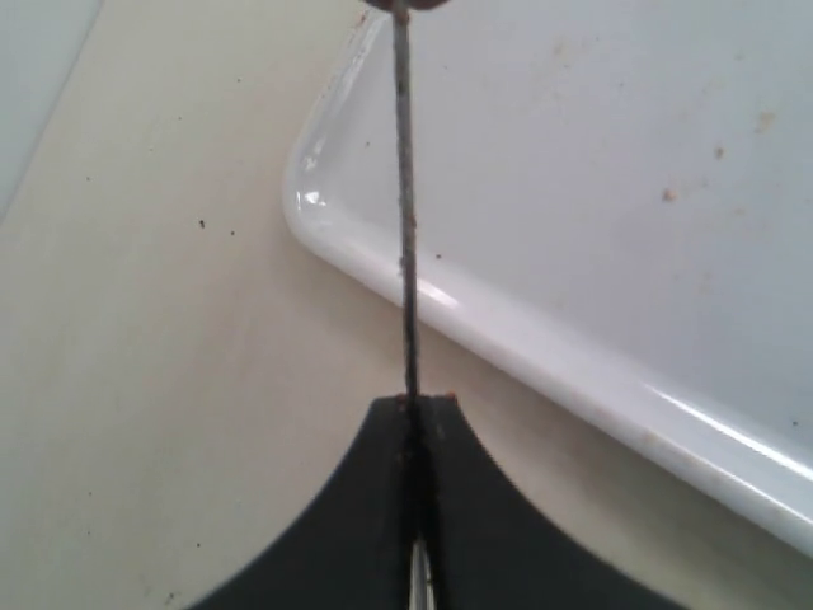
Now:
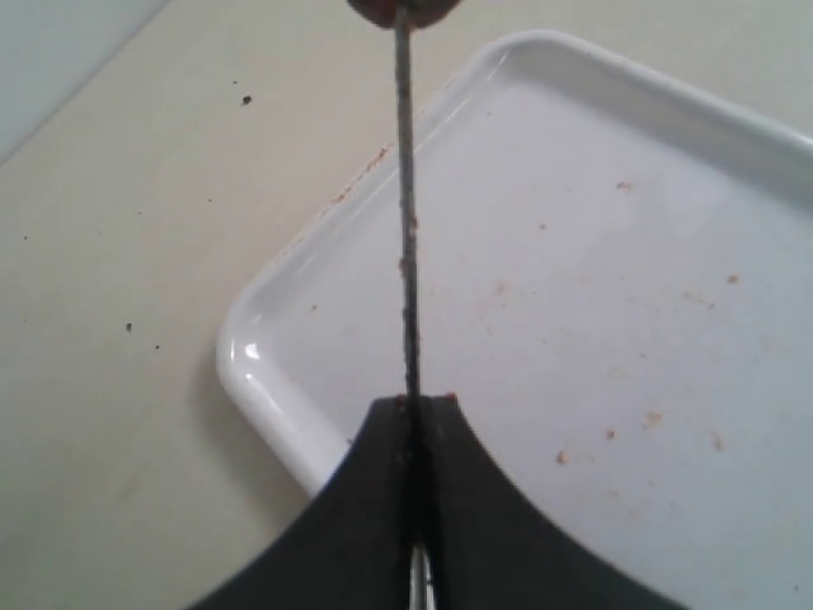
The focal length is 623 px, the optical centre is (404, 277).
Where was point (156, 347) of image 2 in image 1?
[229, 231]
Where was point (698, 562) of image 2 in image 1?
out of view
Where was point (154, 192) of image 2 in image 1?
[185, 90]
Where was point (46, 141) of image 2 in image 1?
[76, 81]
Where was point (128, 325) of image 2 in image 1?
[201, 223]
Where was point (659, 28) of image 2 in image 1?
out of view
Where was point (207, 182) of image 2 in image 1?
[231, 61]
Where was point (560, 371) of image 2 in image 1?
[646, 110]
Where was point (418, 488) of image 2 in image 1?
on the gripper
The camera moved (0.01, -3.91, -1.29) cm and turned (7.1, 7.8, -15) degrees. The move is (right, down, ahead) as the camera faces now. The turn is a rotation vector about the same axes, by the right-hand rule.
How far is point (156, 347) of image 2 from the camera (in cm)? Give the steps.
Same point in image 1: (229, 231)
Lens distortion: small
Without the rotation = (229, 231) rotated by (-7.1, -7.8, 15) degrees = (144, 250)
Shift in y = 250 − 347 = -97 px
Pixels from centre = 250 − 277 = -27 px
Depth = (focal length × move down − pixels from centre × move ahead) ÷ shift = (623 × (-3.91) − (-27) × (-1.29)) ÷ (-97) = (-2435.93 − 34.83) ÷ (-97) = -2470.76 ÷ (-97) = 25.5 cm
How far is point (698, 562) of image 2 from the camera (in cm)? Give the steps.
Same point in image 1: out of view, so can't triangulate
Depth by eye ≈ 17.1 cm
